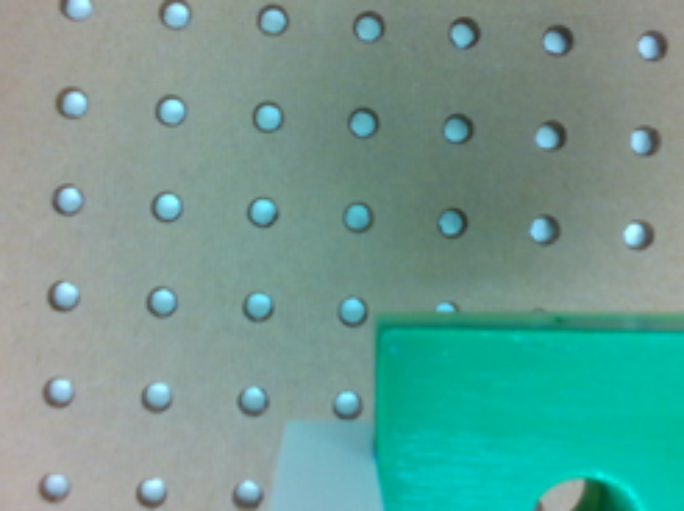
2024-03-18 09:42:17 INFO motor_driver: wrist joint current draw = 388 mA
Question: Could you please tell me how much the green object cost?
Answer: Can't tell from the photo.

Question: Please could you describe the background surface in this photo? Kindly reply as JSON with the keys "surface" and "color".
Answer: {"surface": "board with rows of round holes", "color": "brownish tan"}

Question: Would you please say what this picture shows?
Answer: A shiny green object with a rounded opening and a pale grey piece beside it are seen in front of a tan board with evenly spaced round holes.

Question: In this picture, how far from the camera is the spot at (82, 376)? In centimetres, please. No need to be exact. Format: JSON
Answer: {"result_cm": 23}

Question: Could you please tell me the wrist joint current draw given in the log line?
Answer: 388 mA

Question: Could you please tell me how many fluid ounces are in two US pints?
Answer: Two US pints equal 32 US fluid ounces.

